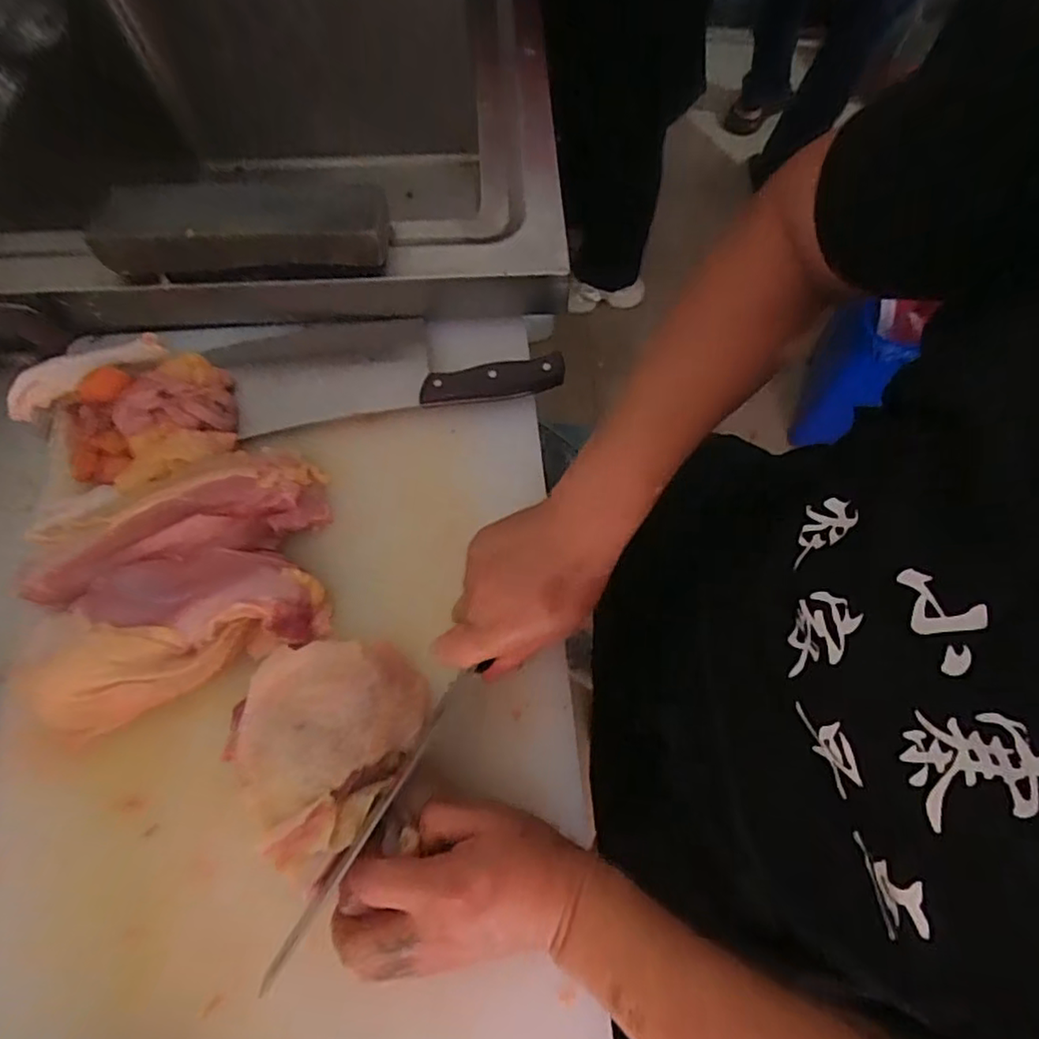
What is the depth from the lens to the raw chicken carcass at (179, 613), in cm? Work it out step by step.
Edge pixels: (31, 604), (320, 472)
True size across the view ≈ 23.2 cm
Apparent size = √((320 - 31)² + (604 - 472)²) = 318 px
Focal length ≈ 620 px
Depth = focal length · true size / apparent size = 620 · 23.2 / 318 = 45.2 cm
